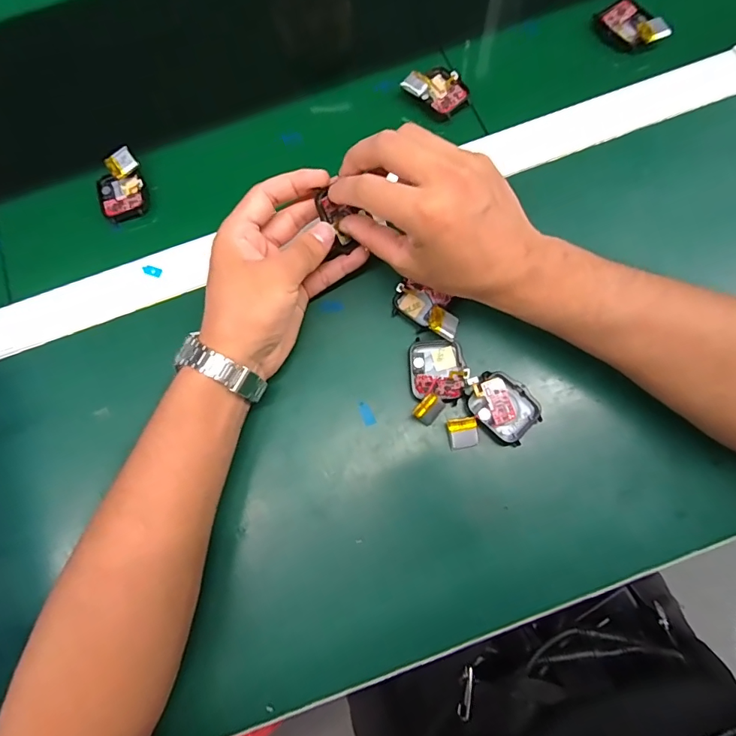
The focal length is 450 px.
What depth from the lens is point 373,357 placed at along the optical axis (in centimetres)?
32.5

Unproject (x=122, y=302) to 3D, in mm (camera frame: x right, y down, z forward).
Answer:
(-190, -51, 344)

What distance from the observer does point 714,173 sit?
345 mm

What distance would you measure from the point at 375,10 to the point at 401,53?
23.3 centimetres

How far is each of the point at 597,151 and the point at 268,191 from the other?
26.4 cm

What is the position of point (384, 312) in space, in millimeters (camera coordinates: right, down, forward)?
(12, -41, 331)

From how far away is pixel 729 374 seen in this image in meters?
0.25

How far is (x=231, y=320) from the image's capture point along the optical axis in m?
0.27

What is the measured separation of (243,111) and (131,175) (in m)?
0.84

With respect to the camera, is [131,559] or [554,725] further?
[554,725]

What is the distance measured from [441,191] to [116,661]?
298 mm

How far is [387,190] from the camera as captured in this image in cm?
25.4

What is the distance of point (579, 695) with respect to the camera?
1.007 ft

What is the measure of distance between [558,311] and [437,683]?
307 mm

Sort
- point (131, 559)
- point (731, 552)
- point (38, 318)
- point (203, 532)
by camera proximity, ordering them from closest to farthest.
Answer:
point (131, 559), point (203, 532), point (38, 318), point (731, 552)

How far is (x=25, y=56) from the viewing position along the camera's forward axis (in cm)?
87.0

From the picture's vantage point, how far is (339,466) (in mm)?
309

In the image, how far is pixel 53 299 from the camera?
347 mm

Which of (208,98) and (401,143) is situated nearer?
(401,143)

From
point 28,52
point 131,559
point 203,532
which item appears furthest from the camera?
point 28,52

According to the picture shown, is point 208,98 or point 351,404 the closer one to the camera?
point 351,404

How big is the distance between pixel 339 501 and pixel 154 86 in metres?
1.10

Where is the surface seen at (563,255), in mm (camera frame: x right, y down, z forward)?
(119, -68, 272)
